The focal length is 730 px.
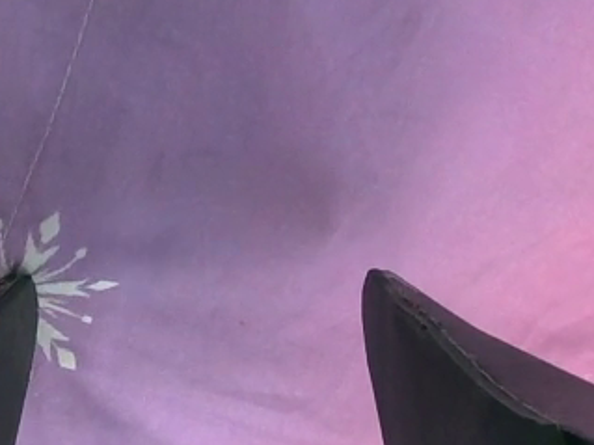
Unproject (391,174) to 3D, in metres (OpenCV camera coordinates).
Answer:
(0.020, -0.011, 0.164)

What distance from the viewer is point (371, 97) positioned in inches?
6.03

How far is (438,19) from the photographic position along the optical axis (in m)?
0.150

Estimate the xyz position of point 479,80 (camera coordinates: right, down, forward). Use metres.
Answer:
(0.038, -0.030, 0.160)

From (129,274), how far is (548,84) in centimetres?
10.0

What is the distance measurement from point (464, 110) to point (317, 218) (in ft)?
0.128

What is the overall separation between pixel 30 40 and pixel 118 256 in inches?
1.92

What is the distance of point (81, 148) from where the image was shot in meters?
0.135

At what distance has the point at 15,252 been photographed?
141mm

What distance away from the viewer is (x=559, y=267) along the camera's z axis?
0.635 ft

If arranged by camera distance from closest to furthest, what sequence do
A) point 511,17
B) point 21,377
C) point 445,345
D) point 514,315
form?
point 445,345 < point 21,377 < point 511,17 < point 514,315

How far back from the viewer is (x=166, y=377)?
17.0 cm

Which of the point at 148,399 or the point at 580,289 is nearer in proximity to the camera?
the point at 148,399

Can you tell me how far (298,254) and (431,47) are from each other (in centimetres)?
5.2

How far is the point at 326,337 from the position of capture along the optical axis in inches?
7.15

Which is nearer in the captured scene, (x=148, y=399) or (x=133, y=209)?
(x=133, y=209)

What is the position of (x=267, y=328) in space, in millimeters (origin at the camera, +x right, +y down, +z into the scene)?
(-7, 25, 174)

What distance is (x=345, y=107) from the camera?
15.2 centimetres

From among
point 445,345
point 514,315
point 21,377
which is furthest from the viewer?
point 514,315

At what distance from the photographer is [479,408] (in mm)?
91

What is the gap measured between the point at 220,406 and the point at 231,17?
9.6cm

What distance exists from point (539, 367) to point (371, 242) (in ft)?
0.246

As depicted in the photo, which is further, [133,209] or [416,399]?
[133,209]
